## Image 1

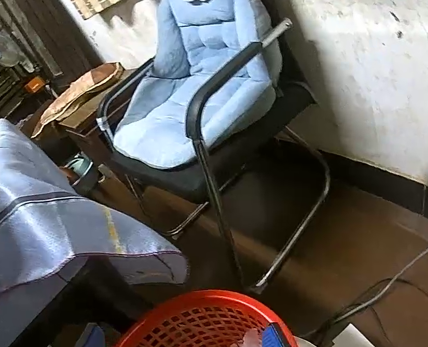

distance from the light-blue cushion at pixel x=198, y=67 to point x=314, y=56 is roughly 36.7 centimeters
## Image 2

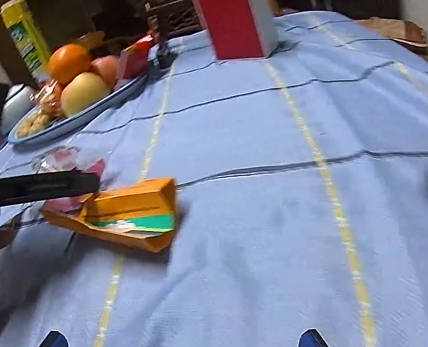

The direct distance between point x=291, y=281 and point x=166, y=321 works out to 7.5 centimeters.
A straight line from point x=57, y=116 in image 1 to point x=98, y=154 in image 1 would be 36.6 centimeters long.
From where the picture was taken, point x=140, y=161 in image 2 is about 32.0 centimeters away.
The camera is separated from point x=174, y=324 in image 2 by 16.2 centimeters.
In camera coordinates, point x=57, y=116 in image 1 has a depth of 155.2 centimeters.
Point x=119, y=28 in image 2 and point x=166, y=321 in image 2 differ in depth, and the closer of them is point x=166, y=321 in image 2.
